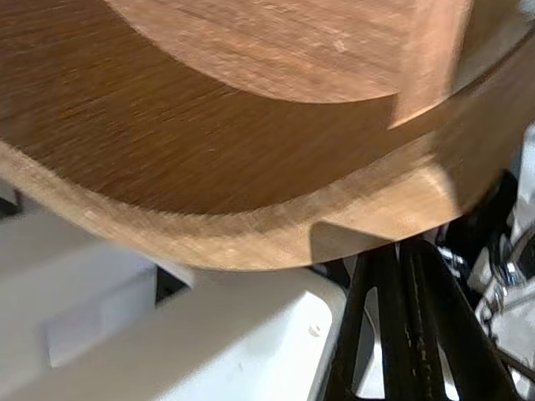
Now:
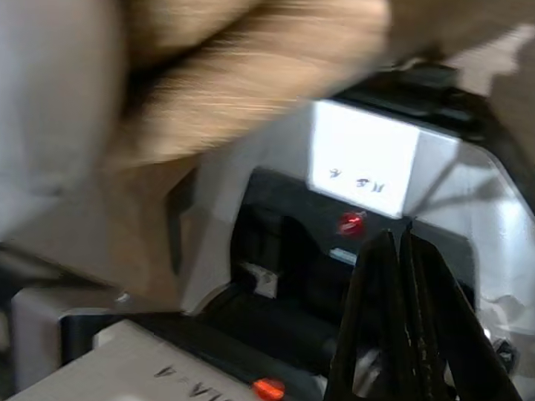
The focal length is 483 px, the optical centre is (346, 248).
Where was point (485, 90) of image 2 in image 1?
out of view
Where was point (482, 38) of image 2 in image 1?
out of view
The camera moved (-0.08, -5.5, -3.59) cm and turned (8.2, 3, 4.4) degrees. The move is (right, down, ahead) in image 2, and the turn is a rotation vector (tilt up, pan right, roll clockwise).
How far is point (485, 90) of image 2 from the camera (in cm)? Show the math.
Same point in image 1: out of view, so can't triangulate
Depth by eye ≈ 60.6 cm
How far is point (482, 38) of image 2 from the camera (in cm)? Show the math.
Same point in image 1: out of view, so can't triangulate
Depth by eye ≈ 57.7 cm
